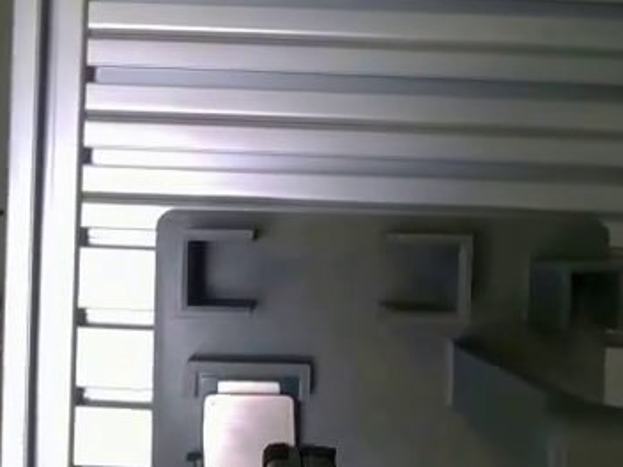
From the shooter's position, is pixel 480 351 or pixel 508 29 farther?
pixel 508 29

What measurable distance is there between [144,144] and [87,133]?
0.03m

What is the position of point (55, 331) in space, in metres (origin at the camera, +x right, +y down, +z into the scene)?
(-0.126, 0.049, 0.334)

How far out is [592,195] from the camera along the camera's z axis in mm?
353

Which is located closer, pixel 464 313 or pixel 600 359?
pixel 464 313

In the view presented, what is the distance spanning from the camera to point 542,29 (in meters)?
0.35

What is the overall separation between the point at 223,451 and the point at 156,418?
0.127 ft

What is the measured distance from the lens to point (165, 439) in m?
0.33

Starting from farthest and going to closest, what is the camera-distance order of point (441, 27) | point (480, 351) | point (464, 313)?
1. point (441, 27)
2. point (480, 351)
3. point (464, 313)

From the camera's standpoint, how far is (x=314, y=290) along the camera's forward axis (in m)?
0.34

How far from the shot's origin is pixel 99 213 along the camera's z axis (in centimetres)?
33.6

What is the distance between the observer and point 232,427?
12.54 inches

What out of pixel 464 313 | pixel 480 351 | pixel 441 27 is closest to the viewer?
pixel 464 313

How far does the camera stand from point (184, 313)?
0.29 m

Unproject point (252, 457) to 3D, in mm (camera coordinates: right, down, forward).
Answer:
(-28, 104, 319)

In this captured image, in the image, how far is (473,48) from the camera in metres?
0.35

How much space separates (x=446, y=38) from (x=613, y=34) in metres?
0.08

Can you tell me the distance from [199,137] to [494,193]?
0.479 ft

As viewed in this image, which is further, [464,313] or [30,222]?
[30,222]

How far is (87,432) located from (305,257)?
139 mm

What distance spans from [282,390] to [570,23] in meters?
0.22

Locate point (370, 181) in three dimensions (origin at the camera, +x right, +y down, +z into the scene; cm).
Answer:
(2.8, -2.5, 34.6)

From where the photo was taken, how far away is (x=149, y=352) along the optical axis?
13.26 inches
